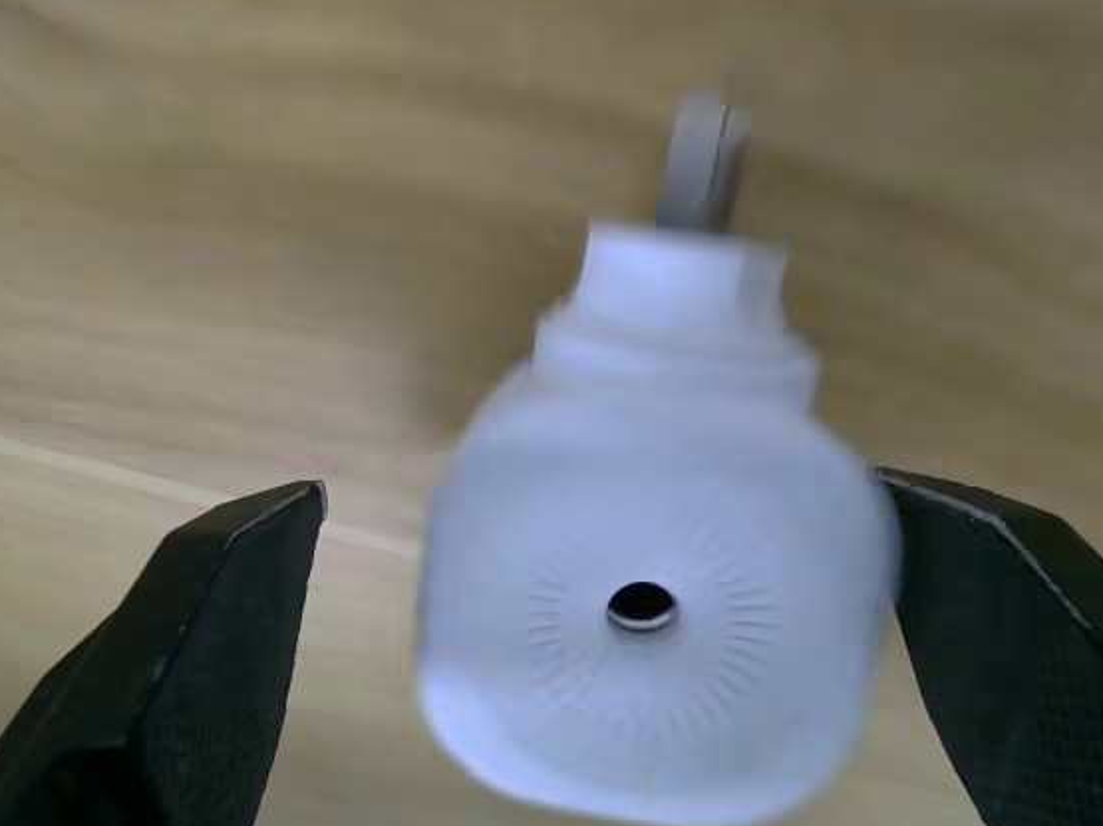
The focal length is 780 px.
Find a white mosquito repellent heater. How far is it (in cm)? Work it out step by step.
Location: (662, 556)
Edge pixels: (604, 817), (730, 236)
Size in the image = √((730 − 604)² + (817 − 236)²) = 595 px
Actual size ≈ 6.8 cm
Distance from the camera = focal length × actual size / size in the image = 780 × 6.8 / 595 = 8.9 cm
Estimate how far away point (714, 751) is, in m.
0.087
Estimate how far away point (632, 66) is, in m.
0.106
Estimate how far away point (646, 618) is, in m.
0.087
